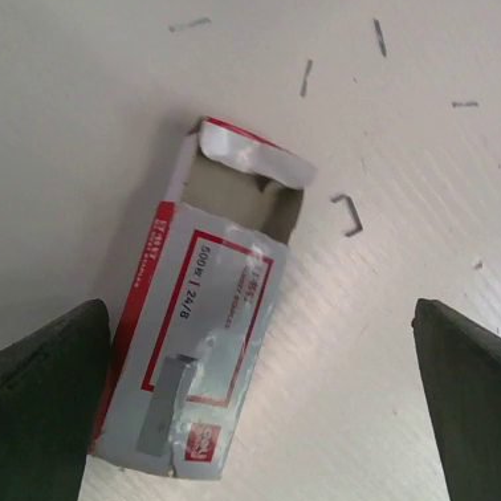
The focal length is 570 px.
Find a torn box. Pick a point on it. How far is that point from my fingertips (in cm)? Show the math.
Where the fingertips would meet: pixel (261, 313), depth ≈ 14.9 cm
Torn box: pixel (204, 289), depth ≈ 14.8 cm
Ahead = object depth - fingertip depth = 14.8 - 14.9 = -0.1 cm
Right of the fingertips ≈ -1.5 cm
Down from the fingertips ≈ -0.6 cm
Distance = sqrt(ahead^2 + right^2 + down^2) = sqrt((-0.1)^2 + (-1.5)^2 + (-0.6)^2) = 1.6 cm
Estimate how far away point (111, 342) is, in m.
0.15
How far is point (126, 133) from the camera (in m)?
0.16
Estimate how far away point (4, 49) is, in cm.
14.3
